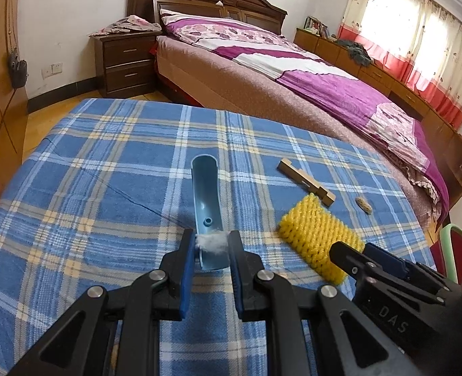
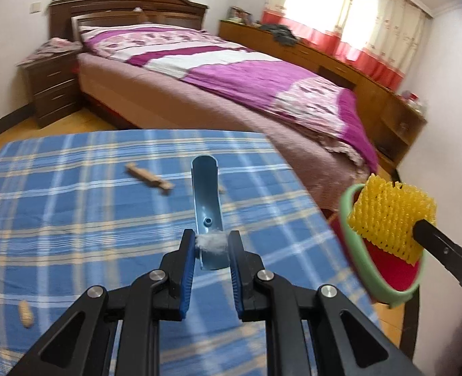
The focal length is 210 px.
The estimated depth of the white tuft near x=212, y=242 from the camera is 0.112 m.
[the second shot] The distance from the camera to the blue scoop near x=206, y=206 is 0.135 m.
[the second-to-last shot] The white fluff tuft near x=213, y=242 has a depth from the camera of 0.119 m.
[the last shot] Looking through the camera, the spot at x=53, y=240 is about 0.163 m away.
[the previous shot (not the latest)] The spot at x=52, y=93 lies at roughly 1.062 m from the camera.
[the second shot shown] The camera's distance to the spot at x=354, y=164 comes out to 0.652 m.
